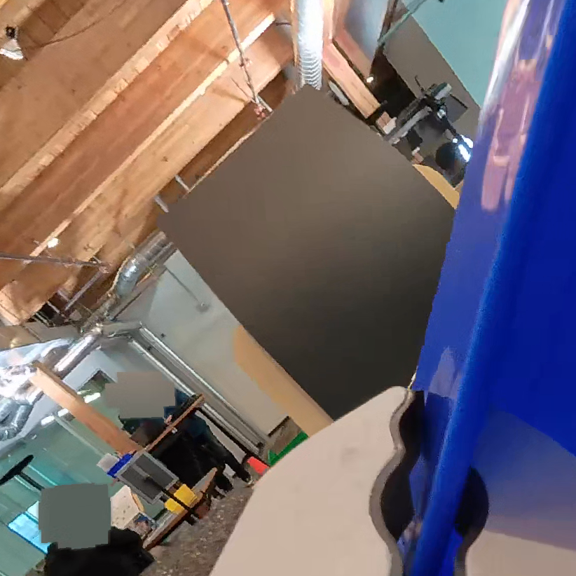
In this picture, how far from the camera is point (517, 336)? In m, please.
0.172
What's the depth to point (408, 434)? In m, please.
0.112
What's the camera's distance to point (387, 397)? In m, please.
0.116
